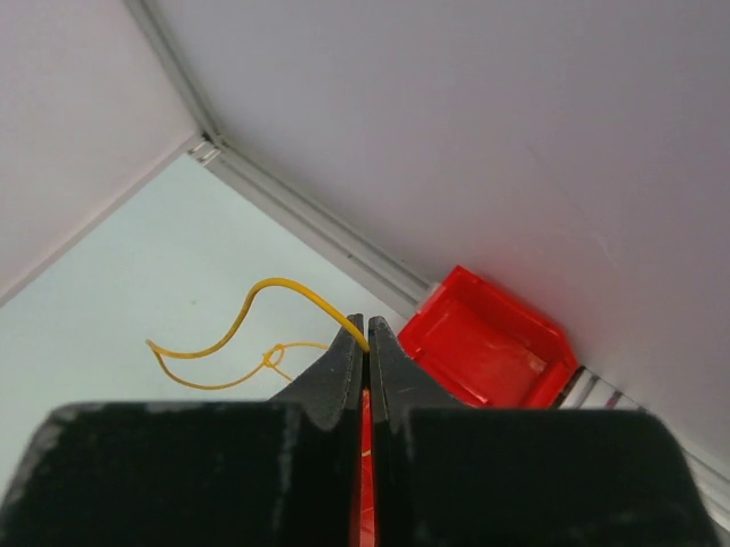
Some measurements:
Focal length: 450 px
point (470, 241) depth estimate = 49.8 cm
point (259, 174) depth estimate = 75.3 cm
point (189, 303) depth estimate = 64.0 cm
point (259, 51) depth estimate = 50.3 cm
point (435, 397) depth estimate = 8.2 cm
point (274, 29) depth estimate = 44.9 cm
